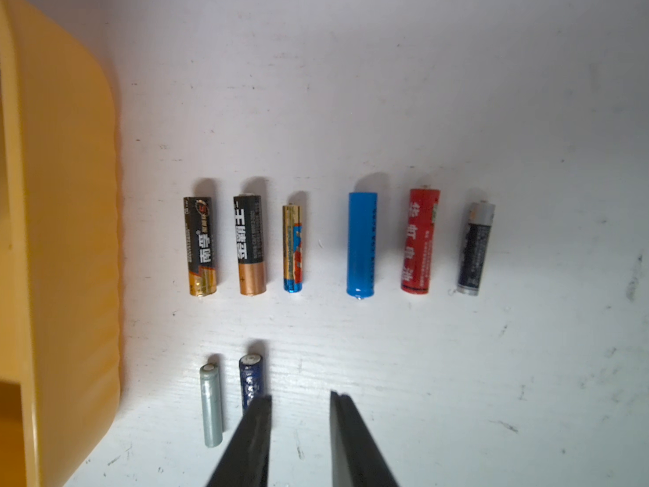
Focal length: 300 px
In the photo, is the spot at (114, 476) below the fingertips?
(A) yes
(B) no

A

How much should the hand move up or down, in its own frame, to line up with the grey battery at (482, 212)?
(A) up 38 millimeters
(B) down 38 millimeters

A

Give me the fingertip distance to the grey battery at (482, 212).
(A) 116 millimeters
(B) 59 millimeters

A

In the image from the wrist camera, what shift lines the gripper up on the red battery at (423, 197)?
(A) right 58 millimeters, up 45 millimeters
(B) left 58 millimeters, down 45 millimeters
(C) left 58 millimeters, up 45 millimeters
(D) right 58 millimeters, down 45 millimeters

A

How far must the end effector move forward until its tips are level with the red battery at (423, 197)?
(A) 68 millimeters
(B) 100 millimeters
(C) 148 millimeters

A

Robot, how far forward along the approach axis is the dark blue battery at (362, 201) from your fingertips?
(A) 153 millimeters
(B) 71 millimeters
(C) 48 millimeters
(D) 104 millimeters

B

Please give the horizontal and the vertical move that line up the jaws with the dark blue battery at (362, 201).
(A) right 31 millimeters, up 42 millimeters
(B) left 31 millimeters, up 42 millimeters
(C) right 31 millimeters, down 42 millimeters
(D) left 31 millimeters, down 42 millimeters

A

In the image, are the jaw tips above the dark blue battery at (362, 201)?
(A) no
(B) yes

A

